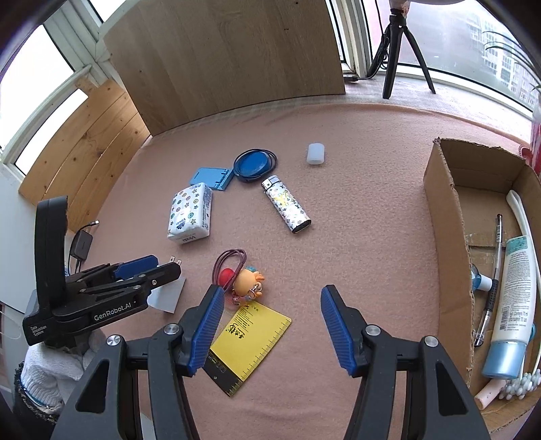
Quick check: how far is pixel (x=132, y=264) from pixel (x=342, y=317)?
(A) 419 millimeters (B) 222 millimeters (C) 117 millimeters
(B) 222 millimeters
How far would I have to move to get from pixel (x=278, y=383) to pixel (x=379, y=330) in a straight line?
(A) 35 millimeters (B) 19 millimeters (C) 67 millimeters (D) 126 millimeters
(D) 126 millimeters
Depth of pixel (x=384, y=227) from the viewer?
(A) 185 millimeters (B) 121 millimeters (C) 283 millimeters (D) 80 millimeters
(A) 185 millimeters
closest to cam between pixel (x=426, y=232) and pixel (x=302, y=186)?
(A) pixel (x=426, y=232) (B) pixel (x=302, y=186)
(A) pixel (x=426, y=232)
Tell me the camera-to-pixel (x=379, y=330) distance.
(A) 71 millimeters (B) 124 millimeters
(A) 71 millimeters
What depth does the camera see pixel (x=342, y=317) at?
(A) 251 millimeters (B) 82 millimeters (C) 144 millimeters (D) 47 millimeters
(B) 82 millimeters
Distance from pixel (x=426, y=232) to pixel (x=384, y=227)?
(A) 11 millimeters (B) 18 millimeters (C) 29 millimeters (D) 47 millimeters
(D) 47 millimeters
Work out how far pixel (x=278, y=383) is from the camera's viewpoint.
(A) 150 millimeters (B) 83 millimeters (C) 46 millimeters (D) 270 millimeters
(A) 150 millimeters
